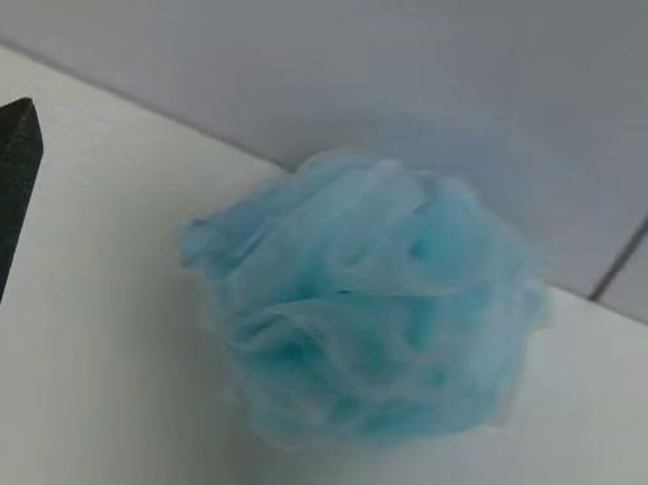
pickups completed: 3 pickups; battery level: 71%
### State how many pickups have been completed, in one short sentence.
3 pickups have been completed.

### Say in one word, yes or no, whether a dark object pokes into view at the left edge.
Yes

### Can you tell how far the pouf at <365, 294> is from the camera? Tell me briefly.
Maybe 35.4 cm.

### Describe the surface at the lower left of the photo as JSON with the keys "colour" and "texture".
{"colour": "white", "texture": "smooth"}

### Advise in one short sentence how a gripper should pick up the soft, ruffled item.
Close gently around its middle and let the soft mesh compress, taking care not to snag the folds.

### how far apart the pouf at <365, 294> and point <136, 98>
Tell me briefly.
Close to 22.2 cm.

### Depth reading at point <564, 228>? Tell me briefly.
Depth: 41.4 cm.

### depth of point <136, 98>
Tell me briefly.
Point <136, 98> sits about 50.0 cm away.

